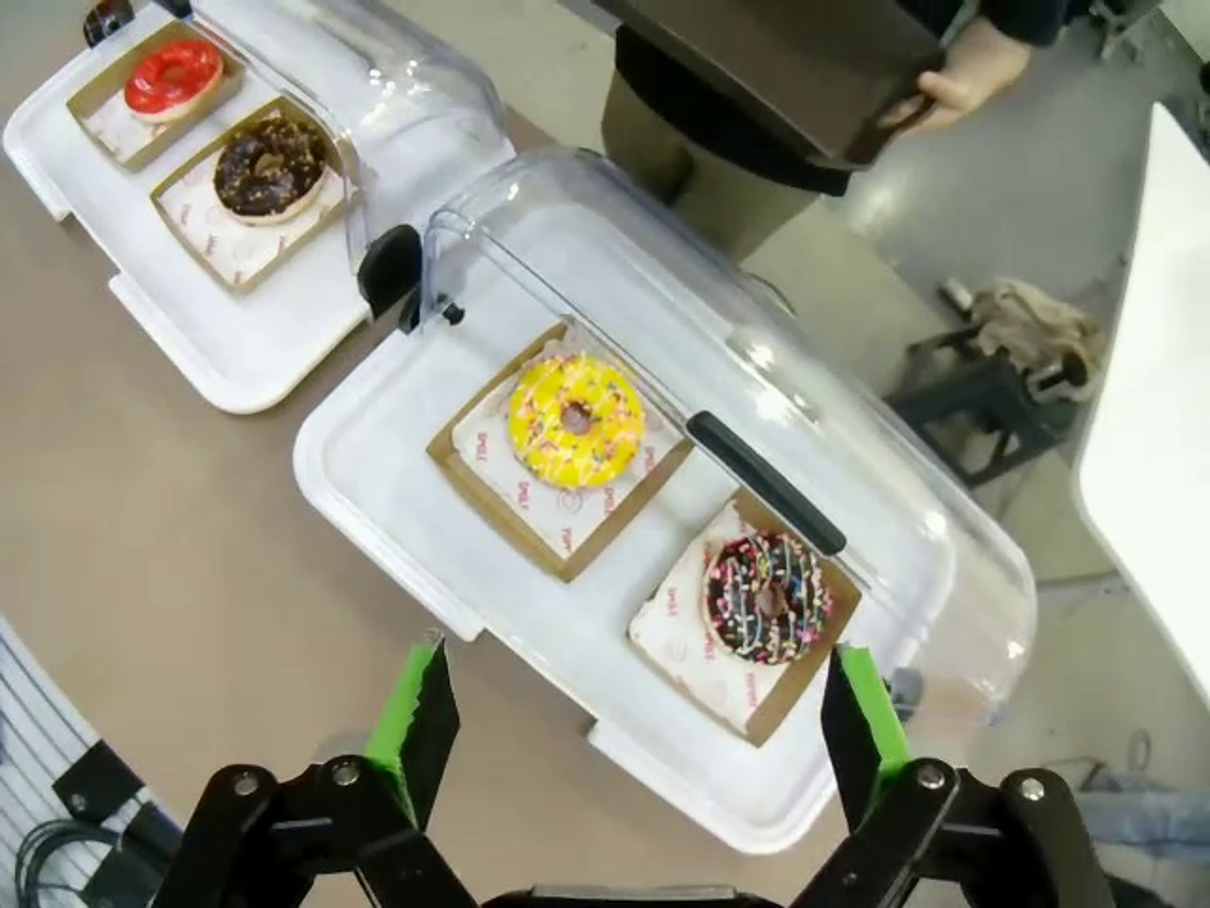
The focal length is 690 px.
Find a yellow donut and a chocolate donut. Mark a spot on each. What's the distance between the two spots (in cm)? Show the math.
Yellow donut: pixel (573, 407), depth ≈ 47.2 cm
Chocolate donut: pixel (766, 604), depth ≈ 46.2 cm
Offset across the image ≈ 19.1 cm
Depth offset = 47.2 - 46.2 = 1.0 cm
Straight-line distance = √(offset across the image² + depth offset²) = √(19.1² + 1.0²) = 19.1 cm
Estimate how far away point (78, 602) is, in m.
0.38
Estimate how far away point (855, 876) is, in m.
0.07
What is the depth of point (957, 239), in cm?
182.6
